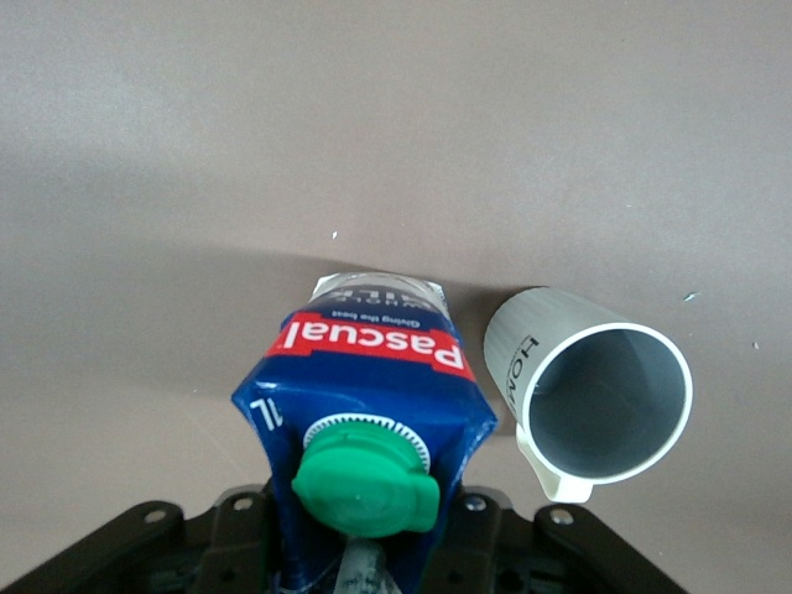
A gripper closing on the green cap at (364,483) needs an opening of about 33 millimetres.
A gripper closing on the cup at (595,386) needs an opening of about 75 millimetres.
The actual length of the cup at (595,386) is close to 110 millimetres.
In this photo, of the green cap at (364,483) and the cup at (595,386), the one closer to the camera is the green cap.
